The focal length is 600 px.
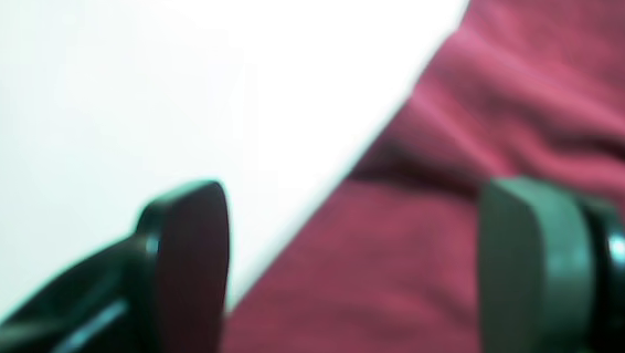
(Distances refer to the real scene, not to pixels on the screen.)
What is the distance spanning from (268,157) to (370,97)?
45mm

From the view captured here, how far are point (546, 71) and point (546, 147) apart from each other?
0.032 meters

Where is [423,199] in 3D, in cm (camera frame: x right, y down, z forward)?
(4.0, 0.9, 21.4)

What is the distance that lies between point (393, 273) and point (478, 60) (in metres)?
0.091

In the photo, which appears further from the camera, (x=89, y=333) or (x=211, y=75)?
(x=211, y=75)

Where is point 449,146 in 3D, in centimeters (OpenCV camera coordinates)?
(5.1, -1.1, 22.0)

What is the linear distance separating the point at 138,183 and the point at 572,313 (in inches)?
6.70

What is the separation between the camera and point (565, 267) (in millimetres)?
78

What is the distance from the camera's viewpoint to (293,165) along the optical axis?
220mm

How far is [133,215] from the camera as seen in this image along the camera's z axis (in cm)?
21.4

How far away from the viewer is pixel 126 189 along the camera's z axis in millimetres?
217

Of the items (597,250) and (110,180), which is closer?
(597,250)

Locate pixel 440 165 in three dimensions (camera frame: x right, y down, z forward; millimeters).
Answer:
(47, -4, 218)

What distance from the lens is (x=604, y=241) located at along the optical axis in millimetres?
79

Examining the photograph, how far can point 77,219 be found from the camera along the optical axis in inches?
8.37

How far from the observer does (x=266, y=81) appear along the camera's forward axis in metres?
0.232

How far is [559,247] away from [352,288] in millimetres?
128

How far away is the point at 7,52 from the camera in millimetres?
233

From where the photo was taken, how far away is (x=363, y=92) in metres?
0.231

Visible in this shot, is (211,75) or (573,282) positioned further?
(211,75)

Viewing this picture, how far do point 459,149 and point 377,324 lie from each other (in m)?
0.071
